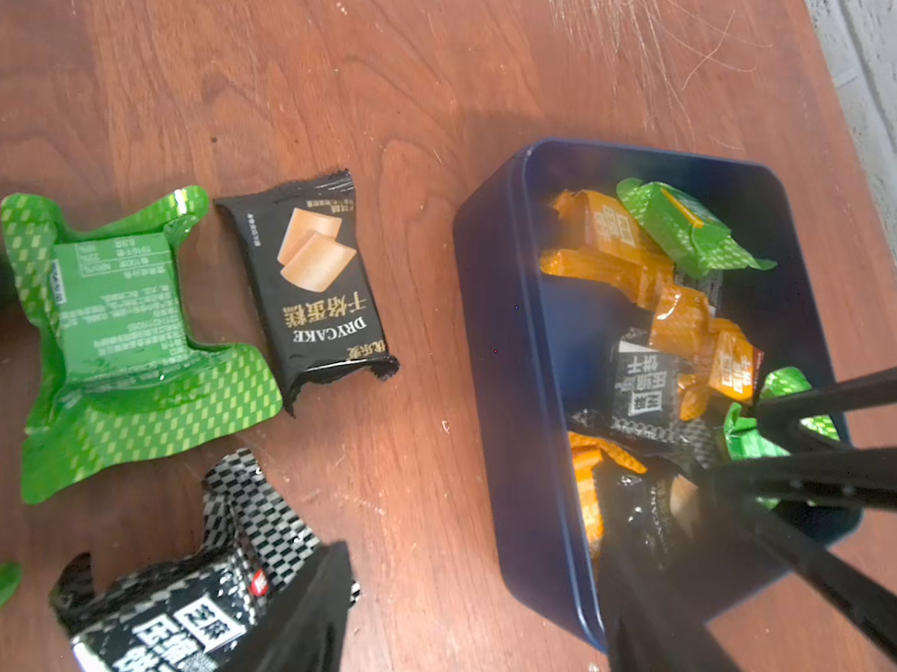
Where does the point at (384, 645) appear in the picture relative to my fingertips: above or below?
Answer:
Below.
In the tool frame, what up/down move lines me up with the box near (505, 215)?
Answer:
Up by 29 millimeters.
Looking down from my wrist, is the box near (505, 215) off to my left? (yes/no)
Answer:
No.
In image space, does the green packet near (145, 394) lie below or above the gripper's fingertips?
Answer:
Above.
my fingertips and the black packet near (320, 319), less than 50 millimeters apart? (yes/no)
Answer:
No.
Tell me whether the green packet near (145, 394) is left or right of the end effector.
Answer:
Left.
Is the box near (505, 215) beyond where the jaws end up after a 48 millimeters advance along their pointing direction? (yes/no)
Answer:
Yes.
